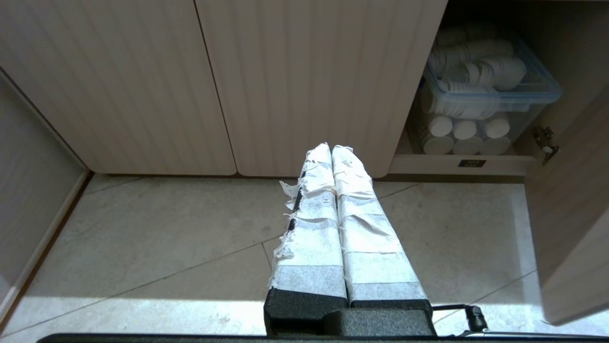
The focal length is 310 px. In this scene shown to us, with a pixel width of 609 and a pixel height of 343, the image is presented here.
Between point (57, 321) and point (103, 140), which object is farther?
point (103, 140)

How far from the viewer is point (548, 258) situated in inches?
30.56

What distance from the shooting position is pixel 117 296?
0.718 meters

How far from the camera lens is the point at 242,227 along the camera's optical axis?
0.838m

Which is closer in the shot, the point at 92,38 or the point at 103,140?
the point at 92,38

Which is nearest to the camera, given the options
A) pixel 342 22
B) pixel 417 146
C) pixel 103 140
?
pixel 342 22

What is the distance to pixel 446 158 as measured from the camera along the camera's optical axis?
0.857 m

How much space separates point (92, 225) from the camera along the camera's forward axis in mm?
830

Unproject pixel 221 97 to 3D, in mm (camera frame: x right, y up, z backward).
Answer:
(-181, 169, -662)

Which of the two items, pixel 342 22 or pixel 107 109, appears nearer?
pixel 342 22

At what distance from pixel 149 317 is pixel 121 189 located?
1.304ft

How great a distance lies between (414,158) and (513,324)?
1.473 feet

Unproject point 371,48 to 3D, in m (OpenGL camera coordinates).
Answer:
(0.120, 0.238, -0.572)

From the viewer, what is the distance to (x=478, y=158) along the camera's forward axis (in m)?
0.852

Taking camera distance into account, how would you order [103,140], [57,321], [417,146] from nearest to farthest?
[57,321]
[103,140]
[417,146]

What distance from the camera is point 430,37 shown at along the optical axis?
55.5cm

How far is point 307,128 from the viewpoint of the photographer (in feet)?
2.417

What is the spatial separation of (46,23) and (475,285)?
3.410ft

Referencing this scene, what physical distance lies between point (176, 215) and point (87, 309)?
0.285 metres

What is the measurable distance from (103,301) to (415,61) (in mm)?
854

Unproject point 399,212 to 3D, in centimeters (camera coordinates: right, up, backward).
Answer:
(26.4, -9.8, -87.7)

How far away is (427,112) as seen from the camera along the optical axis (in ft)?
2.685

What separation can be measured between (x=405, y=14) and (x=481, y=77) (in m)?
0.388
